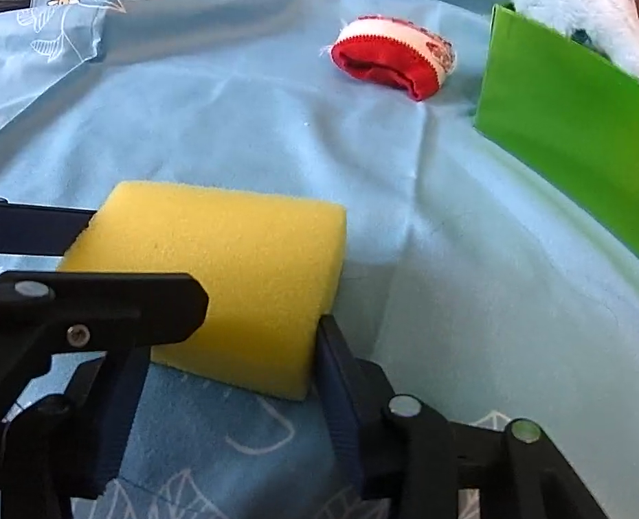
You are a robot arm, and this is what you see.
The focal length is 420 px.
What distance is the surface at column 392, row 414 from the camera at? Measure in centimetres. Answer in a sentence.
The estimated depth of the surface at column 392, row 414 from the camera is 8 centimetres.

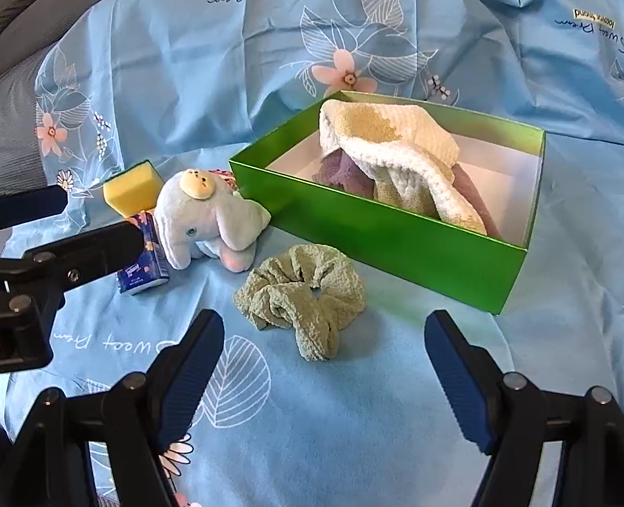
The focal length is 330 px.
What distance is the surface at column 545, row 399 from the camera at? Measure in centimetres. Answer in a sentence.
The estimated depth of the surface at column 545, row 399 from the camera is 6 centimetres.

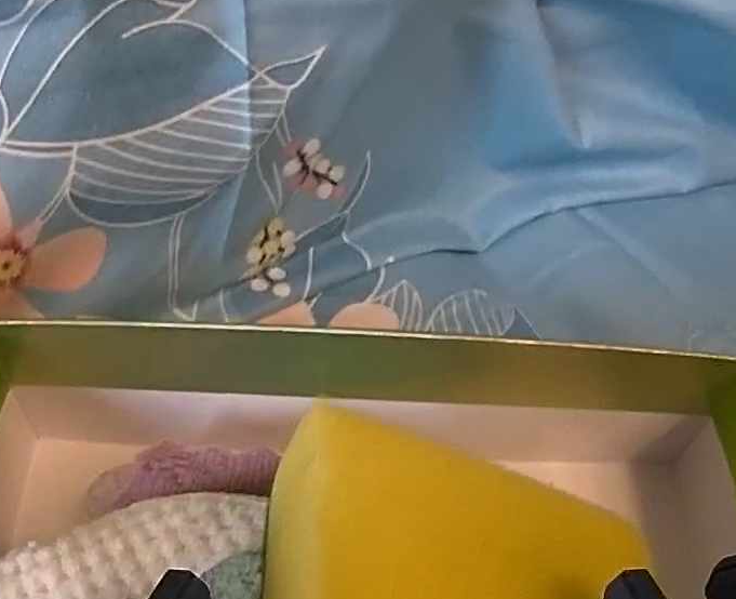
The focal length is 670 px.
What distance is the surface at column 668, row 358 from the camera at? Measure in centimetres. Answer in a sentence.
The estimated depth of the surface at column 668, row 358 from the camera is 21 centimetres.

